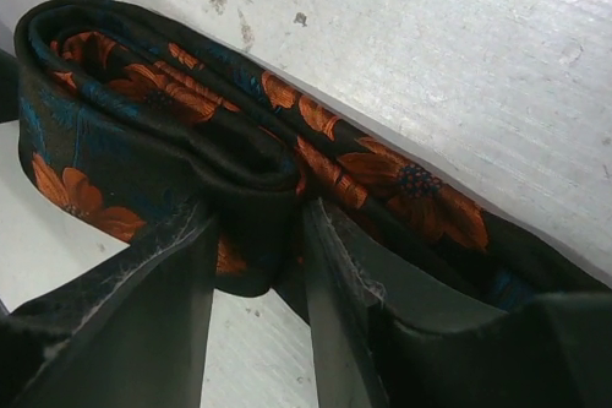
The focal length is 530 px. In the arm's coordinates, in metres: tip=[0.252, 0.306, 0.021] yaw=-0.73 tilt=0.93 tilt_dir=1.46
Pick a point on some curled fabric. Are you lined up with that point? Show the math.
Curled fabric: at (165, 125)
Going straight down, the gripper lands at: (260, 209)
Offset right in the image ≈ -0.021 m
Offset up in the image ≈ 0.023 m
Image right, in the arm's axes = (cos(yaw), sin(yaw)) = (cos(-0.73), sin(-0.73)) = (0.745, -0.667)
Image up, in the arm's axes = (-sin(yaw), cos(yaw)) = (0.667, 0.745)
Move = offset right · image right + offset up · image up = -0.021 · (0.745, -0.667) + 0.023 · (0.667, 0.745) = (0.000, 0.031) m
New position = tip + move = (0.252, 0.306) + (0.000, 0.031) = (0.252, 0.337) m
Length of the move = √(0.000² + 0.031²) = 0.031 m
Lined up (within 0.02 m)? 0.031 ≥ 0.02, so no
